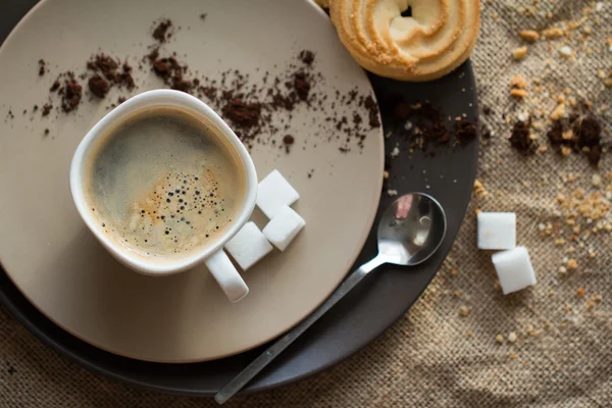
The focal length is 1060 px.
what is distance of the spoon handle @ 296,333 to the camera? Approximately 45.2 cm.
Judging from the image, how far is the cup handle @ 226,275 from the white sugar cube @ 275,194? Approximately 5.3 cm.
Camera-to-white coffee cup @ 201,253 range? Approximately 40.5 cm.
